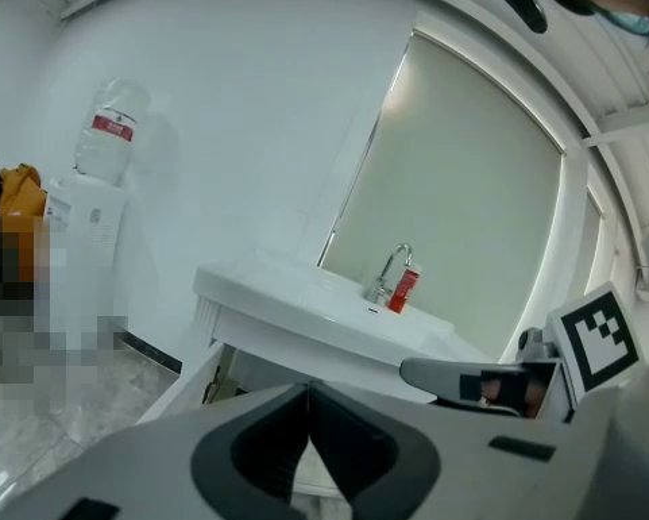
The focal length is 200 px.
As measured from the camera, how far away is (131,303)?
0.78 meters

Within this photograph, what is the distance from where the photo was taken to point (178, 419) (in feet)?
0.17

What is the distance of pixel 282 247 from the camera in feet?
2.74

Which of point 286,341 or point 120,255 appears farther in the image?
point 120,255

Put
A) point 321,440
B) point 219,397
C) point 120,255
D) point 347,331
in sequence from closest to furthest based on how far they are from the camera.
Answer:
1. point 321,440
2. point 347,331
3. point 219,397
4. point 120,255

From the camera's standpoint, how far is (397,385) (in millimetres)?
400

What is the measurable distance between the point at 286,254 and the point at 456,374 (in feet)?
2.51

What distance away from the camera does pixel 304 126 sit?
2.660ft

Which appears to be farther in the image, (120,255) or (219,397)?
(120,255)

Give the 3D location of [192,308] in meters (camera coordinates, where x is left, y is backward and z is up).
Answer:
(0.619, -0.821, -0.220)

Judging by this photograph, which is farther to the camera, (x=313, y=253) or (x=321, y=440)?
(x=313, y=253)

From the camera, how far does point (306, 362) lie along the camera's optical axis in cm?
37.6

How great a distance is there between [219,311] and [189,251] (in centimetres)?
61.5

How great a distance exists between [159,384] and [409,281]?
4.272 feet

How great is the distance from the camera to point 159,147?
74.3cm

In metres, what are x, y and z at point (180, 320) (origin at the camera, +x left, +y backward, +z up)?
(0.701, -0.821, -0.286)

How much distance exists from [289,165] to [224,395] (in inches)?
39.12

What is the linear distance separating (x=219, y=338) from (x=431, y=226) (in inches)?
42.89

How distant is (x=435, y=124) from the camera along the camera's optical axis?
3.336ft

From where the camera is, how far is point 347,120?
82.8 cm

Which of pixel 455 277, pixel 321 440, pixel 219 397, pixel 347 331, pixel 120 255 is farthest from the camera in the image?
pixel 455 277

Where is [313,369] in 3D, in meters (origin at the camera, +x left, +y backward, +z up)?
(0.020, -0.379, -0.223)

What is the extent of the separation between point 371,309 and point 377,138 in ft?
2.87
